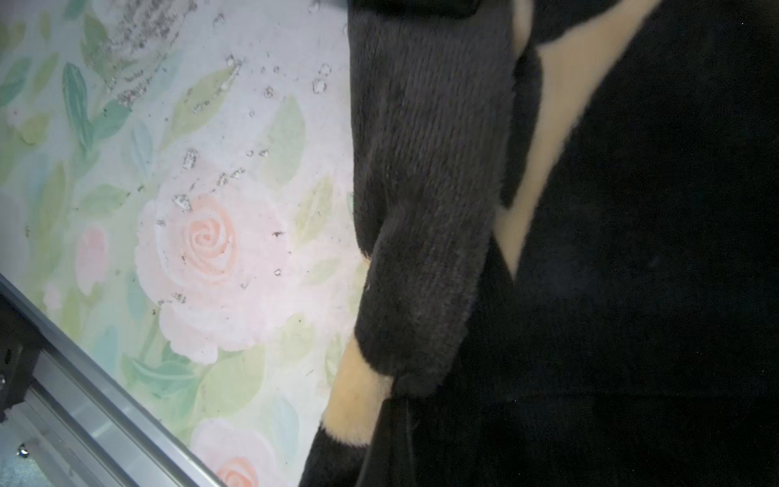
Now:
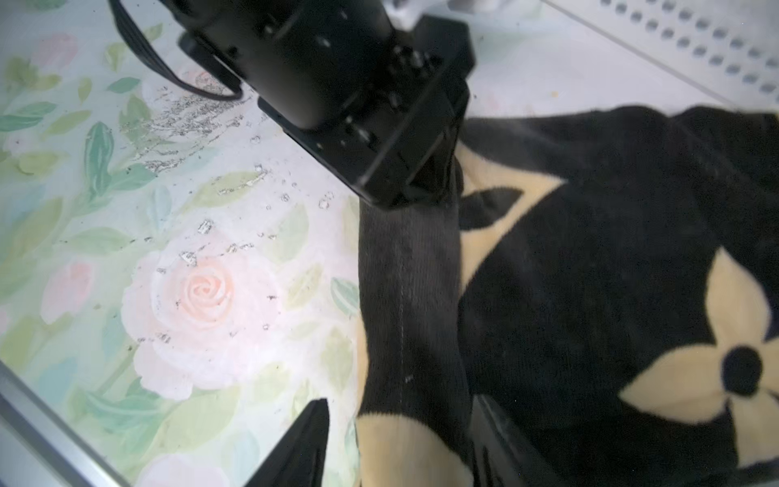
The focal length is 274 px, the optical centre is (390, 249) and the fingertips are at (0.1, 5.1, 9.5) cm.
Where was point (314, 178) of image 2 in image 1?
[300, 51]
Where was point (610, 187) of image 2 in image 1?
out of view
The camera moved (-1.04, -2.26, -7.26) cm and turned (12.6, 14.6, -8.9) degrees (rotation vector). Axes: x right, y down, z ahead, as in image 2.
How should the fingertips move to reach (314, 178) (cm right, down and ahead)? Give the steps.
Match in image 1: (300, 51)
Lens distortion: small
With the camera's turn undone = (300, 51) rotated by (-12.6, -14.6, 8.9) degrees = (260, 101)
Disparity in y = 101 − 178 = -77 px
Pixels from centre = 101 − 249 = -148 px
Depth = (focal length × move down − pixels from centre × move ahead) / disparity = (274 × (-2.26) − (-148) × (-7.26)) / (-77) = (-619.24 − 1074.48) / (-77) = -1693.72 / (-77) = 22.0 cm
Right of the camera ≈ -6.1 cm
Down from the camera ≈ -5.3 cm
From the fingertips = (right, down, depth) − fingertips = (-6.1, -5.3, 22.0) − (0.1, 5.1, 9.5) = (-6.2, -10.4, 12.5) cm
If I closed now, would that point be between the fingertips? no
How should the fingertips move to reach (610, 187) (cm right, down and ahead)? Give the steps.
Match in image 1: out of view, so can't triangulate
Depth by eye ≈ 18.2 cm
Right of the camera ≈ 14.6 cm
Down from the camera ≈ -3.9 cm
From the fingertips = (right, down, depth) − fingertips = (14.6, -3.9, 18.2) − (0.1, 5.1, 9.5) = (14.5, -9.0, 8.7) cm
If I closed now, would that point be between the fingertips? no
